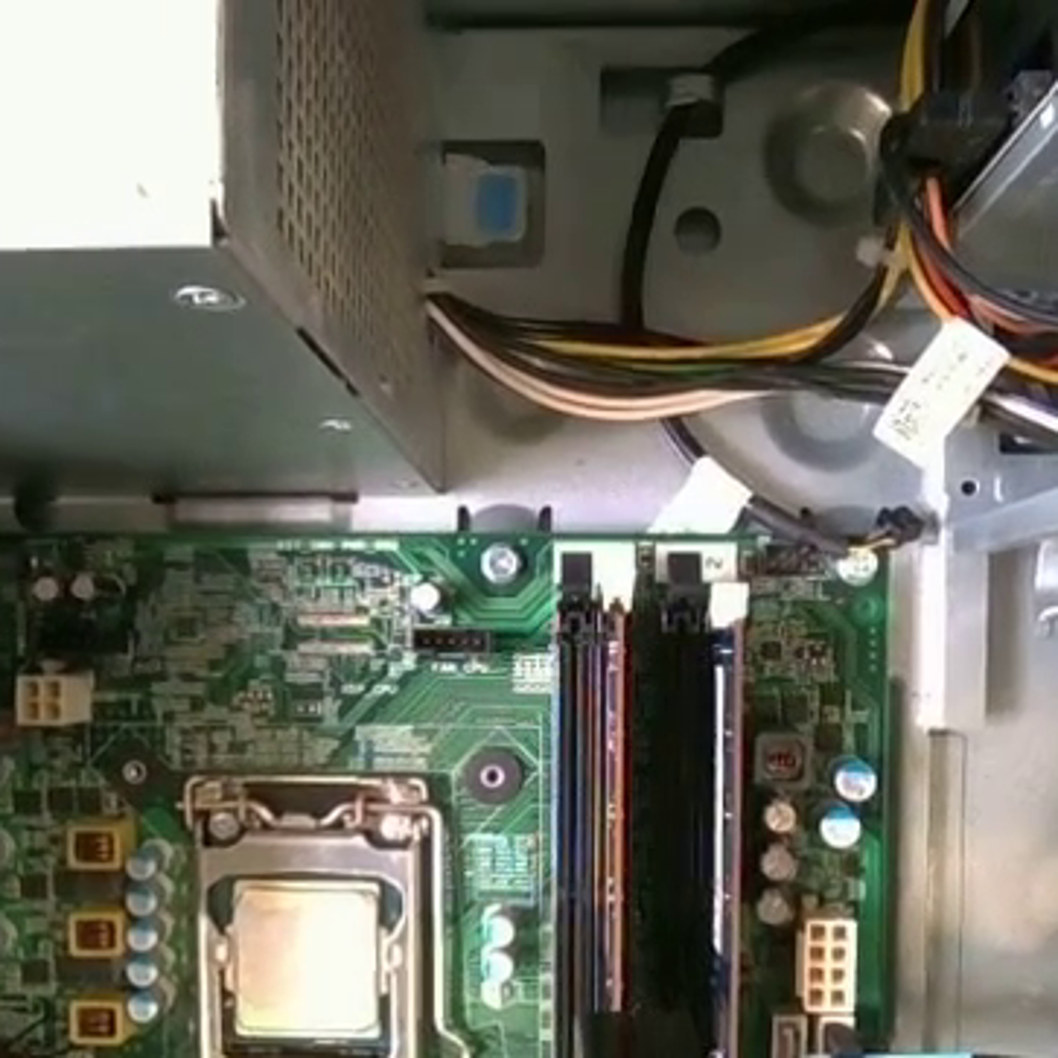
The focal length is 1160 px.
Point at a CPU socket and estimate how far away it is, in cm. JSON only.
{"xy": [322, 878], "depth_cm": 23.5}
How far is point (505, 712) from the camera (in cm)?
23.7
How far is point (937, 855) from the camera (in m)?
0.251
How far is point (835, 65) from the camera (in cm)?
23.8
